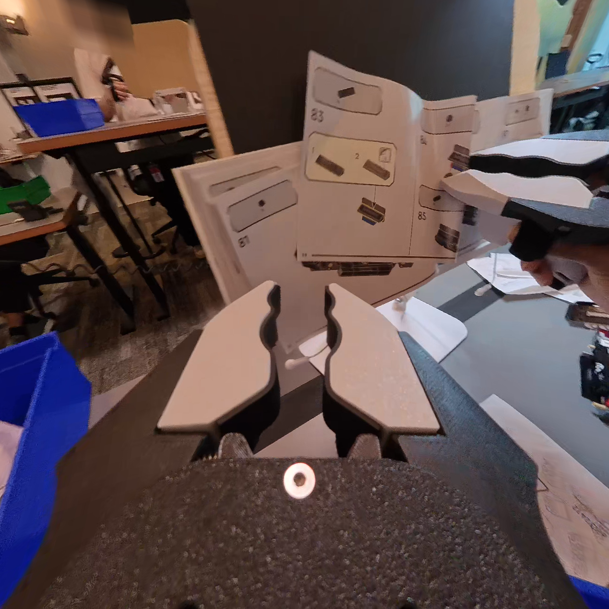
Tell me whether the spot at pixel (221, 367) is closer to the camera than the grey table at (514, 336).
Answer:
Yes.
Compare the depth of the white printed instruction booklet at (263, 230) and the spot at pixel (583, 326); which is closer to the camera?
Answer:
The white printed instruction booklet at (263, 230).
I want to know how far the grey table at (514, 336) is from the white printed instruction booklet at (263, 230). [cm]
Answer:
Around 40.3 cm.
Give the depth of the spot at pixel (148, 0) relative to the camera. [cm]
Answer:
Around 96.9 cm.
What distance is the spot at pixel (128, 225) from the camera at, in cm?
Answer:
Around 300.4 cm.
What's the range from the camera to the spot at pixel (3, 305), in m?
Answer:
Around 1.455 m.
